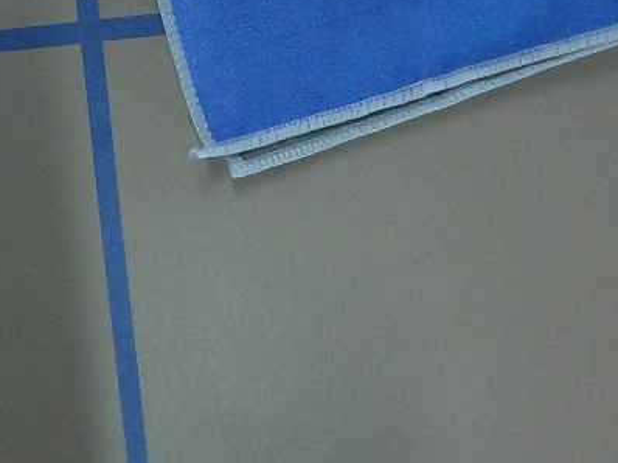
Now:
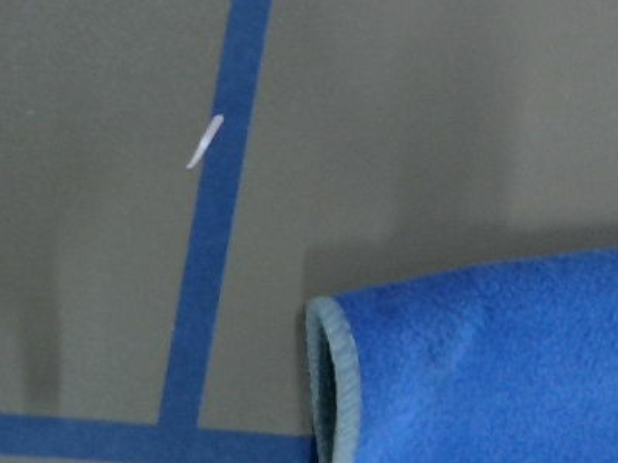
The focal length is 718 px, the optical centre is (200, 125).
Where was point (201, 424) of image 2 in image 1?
[102, 16]
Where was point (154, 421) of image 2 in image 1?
[76, 19]
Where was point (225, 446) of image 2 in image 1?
[118, 25]
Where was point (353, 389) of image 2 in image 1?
out of view
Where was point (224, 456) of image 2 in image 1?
[119, 30]
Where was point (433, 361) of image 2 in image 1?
out of view
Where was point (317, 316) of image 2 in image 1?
out of view
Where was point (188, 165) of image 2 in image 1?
out of view
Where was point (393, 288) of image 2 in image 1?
out of view
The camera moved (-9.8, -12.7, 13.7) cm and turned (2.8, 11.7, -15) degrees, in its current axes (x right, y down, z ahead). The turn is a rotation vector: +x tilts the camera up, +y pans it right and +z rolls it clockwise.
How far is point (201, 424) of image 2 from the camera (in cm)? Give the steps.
Same point in image 1: (102, 16)
Lens distortion: small
Corrected for the turn = (102, 16) rotated by (-2.8, -11.7, 15) degrees = (-22, 5)
Shift in y = 5 − 424 = -419 px
Pixels from centre = 5 − 125 = -120 px
Depth = (focal length × move down − pixels from centre × move ahead) ÷ shift = (718 × (-12.7) − (-120) × 13.7) ÷ (-419) = (-9118.6 − (-1644)) ÷ (-419) = -7474.6 ÷ (-419) = 17.8 cm
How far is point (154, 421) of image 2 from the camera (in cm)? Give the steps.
Same point in image 1: (76, 19)
Lens distortion: small
Corrected for the turn = (76, 19) rotated by (-2.8, -11.7, 15) degrees = (-50, 0)
Shift in y = 0 − 421 = -421 px
Pixels from centre = 0 − 125 = -125 px
Depth = (focal length × move down − pixels from centre × move ahead) ÷ shift = (718 × (-12.7) − (-125) × 13.7) ÷ (-421) = (-9118.6 − (-1712.5)) ÷ (-421) = -7406.1 ÷ (-421) = 17.6 cm
